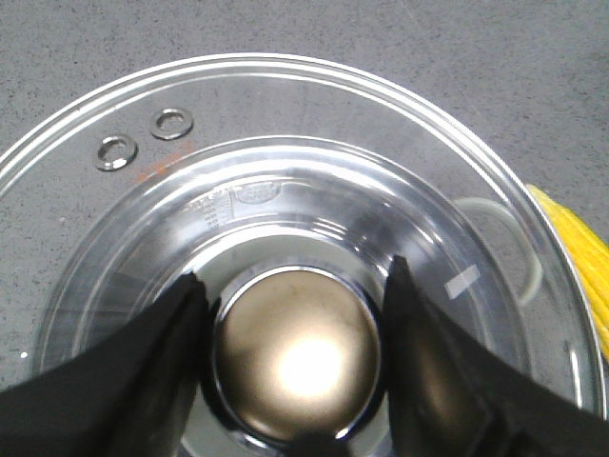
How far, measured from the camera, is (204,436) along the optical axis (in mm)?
107

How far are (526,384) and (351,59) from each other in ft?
1.44

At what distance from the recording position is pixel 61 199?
30.1cm

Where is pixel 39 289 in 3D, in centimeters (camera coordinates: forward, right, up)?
(35.6, -20.1, -6.2)

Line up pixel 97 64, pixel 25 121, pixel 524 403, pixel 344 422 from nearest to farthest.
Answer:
pixel 524 403 < pixel 344 422 < pixel 25 121 < pixel 97 64

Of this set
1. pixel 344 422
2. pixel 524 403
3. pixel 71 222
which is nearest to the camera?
pixel 524 403

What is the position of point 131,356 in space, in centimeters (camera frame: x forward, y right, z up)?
(7.8, -2.9, -2.5)

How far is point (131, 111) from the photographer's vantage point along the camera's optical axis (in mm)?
179

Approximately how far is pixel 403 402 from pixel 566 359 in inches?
3.66

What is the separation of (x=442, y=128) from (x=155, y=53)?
36.2cm

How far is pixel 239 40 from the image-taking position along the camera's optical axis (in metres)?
0.47

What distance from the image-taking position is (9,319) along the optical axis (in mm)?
351

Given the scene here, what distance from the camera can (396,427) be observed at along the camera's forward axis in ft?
0.34

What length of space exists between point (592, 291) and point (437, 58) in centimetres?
26.6

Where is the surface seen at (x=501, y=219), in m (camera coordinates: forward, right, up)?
(0.179, 0.075, -0.005)

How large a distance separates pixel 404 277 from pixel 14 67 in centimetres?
46.1

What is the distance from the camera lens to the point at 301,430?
3.81 inches

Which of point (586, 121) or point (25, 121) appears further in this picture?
point (586, 121)

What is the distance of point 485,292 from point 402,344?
0.07 metres

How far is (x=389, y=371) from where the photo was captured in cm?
10.9

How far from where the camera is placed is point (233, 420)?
0.331 ft

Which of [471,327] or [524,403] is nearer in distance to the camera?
[524,403]

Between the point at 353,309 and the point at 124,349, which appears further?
the point at 353,309
